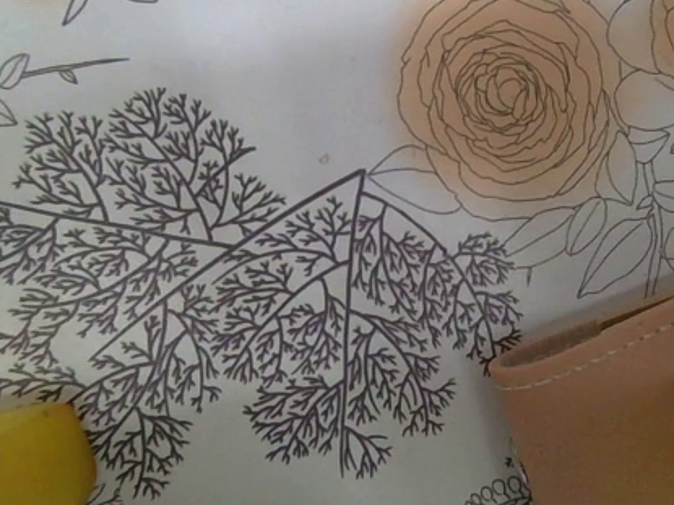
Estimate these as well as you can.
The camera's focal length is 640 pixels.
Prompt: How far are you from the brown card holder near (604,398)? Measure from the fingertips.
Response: 3.3 centimetres

